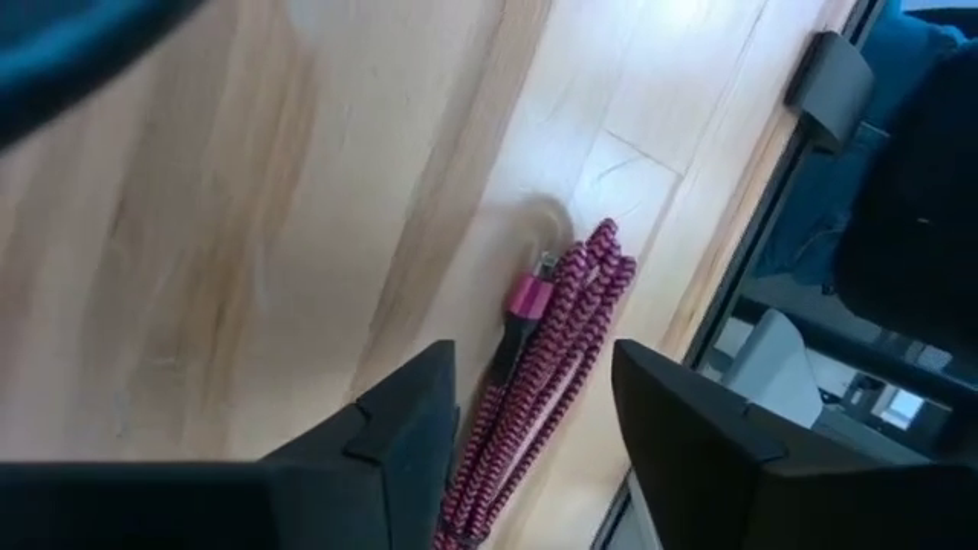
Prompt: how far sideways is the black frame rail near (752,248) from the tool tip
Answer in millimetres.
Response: Right by 99 millimetres.

